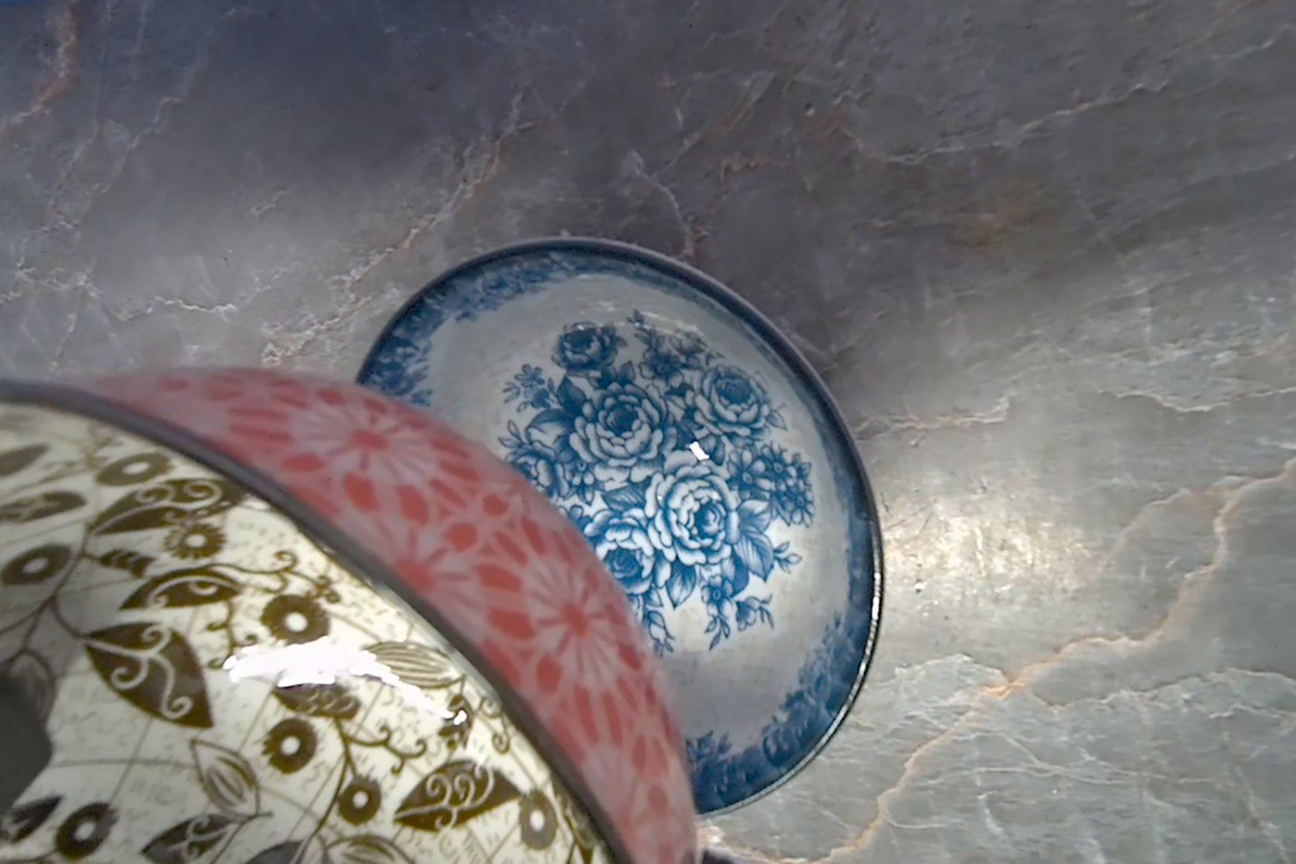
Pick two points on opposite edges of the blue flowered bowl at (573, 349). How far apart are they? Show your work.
True size ≈ 10.6 cm
Edges: (489, 254), (847, 707)
Apparent size = √((847 - 489)² + (707 - 254)²) = 577 px
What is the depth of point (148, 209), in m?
0.24
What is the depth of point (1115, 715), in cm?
19.6
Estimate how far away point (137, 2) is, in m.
0.22
